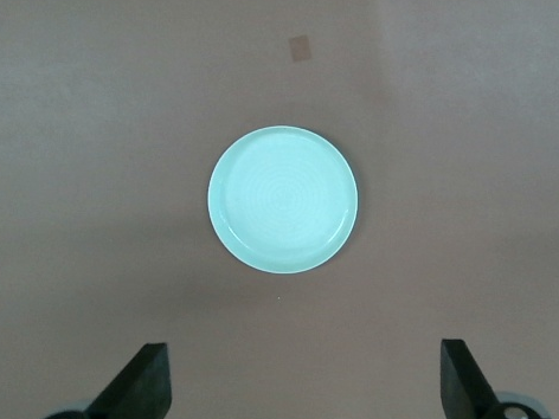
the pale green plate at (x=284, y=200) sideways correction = 0.055 m to the left
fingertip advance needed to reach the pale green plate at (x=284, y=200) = 0.416 m
